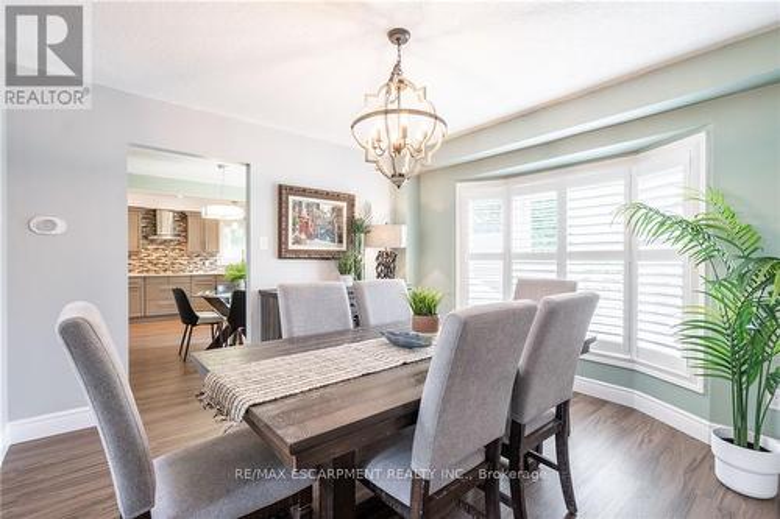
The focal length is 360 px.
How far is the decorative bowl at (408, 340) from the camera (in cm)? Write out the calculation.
Edge pixels: (384, 336), (432, 342)
Physical size ≈ 24.9 cm
Size in the image = √((432 - 384)² + (342 - 336)²) = 48 px
Depth = focal length · physical size / size in the image = 360 · 24.9 / 48 = 186.8 cm
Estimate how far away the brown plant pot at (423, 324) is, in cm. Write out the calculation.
Edge pixels: (411, 324), (438, 324)
Physical size ≈ 15.8 cm
Size in the image = 438 - 411 = 27 px
Depth = focal length · physical size / size in the image = 360 · 15.8 / 27 = 210.7 cm
